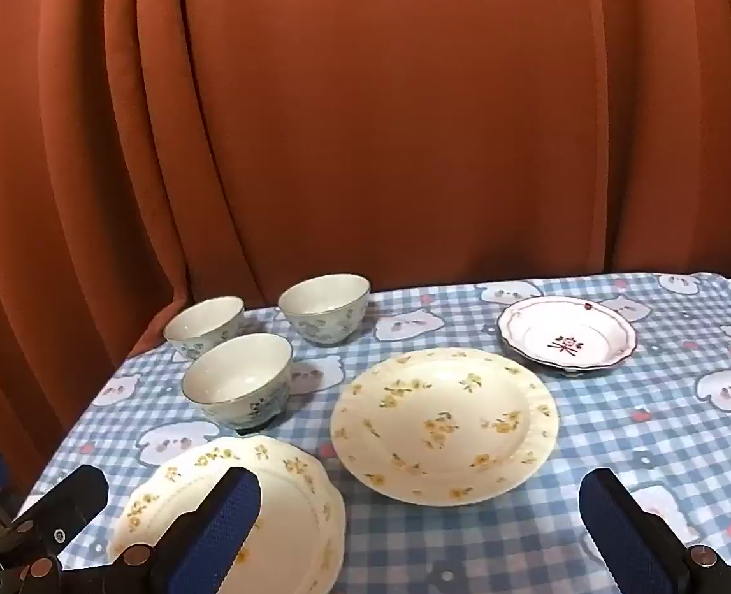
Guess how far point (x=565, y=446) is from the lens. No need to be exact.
31 centimetres
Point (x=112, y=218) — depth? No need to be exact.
63 centimetres
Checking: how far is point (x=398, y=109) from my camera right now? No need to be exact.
53 centimetres
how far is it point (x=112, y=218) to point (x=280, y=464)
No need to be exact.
60 centimetres
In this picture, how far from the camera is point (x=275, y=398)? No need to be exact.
37 centimetres
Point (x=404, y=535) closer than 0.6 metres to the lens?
Yes
